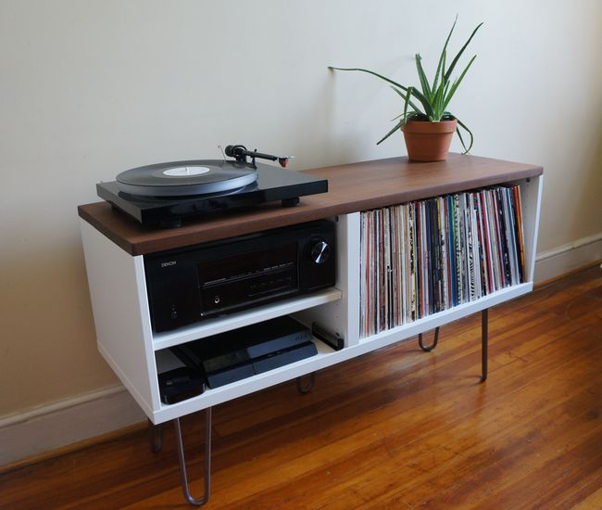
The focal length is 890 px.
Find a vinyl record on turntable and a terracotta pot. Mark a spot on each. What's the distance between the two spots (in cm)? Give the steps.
Vinyl record on turntable: pixel (185, 178), depth: about 177.7 cm
Terracotta pot: pixel (428, 139), depth: about 233.7 cm
Gap in the image plane: about 58.5 cm
Depth gap = 233.7 - 177.7 = 56.0 cm
Distance = sqrt(gap in the image plane^2 + depth gap^2) = sqrt(58.5^2 + 56.0^2) = 81.0 cm
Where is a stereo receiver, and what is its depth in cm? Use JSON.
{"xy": [239, 274], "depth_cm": 183.9}
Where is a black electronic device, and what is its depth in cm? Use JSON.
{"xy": [206, 186], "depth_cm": 173.8}
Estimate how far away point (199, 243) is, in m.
1.768
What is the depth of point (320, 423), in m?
2.320
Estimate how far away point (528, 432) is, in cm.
225.0
